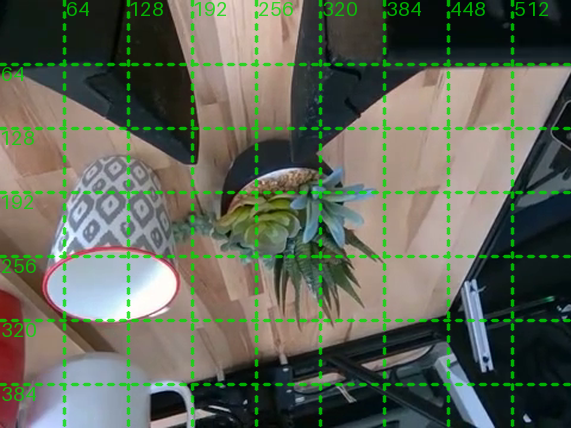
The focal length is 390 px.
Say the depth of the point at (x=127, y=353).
20.7 inches
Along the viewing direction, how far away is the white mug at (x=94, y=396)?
11.6 inches
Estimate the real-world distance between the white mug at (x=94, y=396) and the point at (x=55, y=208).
6.2 inches
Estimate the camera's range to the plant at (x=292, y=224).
11.5 inches
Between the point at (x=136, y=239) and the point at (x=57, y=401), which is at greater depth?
The point at (x=57, y=401)
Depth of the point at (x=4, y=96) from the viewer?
9.8 inches
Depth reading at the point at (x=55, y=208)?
12.8 inches
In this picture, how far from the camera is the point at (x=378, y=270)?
20.8 inches
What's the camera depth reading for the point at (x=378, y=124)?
13.6 inches
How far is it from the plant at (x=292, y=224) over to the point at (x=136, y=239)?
4.4 inches
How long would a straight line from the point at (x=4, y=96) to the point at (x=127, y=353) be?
15.2 inches
